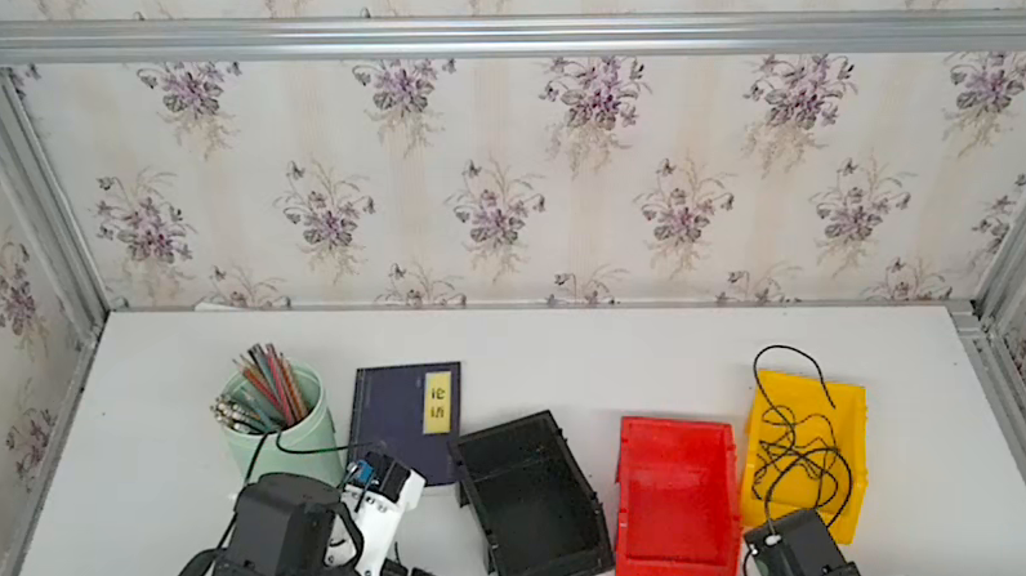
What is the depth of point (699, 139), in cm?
109.6
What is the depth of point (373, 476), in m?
0.70
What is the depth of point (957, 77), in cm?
104.4
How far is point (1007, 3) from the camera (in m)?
0.97
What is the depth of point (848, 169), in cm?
113.4
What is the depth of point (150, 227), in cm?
118.4
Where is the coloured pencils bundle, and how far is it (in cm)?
(263, 391), 97.8 cm
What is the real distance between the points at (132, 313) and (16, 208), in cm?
20.4
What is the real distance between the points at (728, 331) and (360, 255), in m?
0.50
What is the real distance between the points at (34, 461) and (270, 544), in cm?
67.7
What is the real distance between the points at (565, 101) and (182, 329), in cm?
57.7
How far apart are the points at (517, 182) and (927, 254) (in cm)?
54.7
